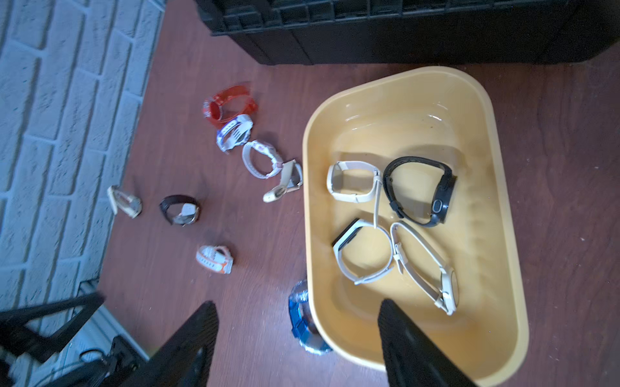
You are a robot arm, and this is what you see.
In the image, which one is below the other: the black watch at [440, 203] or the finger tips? The finger tips appear below the black watch at [440, 203] in the image.
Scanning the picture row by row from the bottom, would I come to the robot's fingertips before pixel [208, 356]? No.
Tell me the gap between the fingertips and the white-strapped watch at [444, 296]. Something like 7.4 in.
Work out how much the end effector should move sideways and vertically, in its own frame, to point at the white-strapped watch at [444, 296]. The gripper should go 5.5 in to the right and 3.7 in down.
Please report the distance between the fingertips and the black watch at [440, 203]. Roughly 6.7 in.
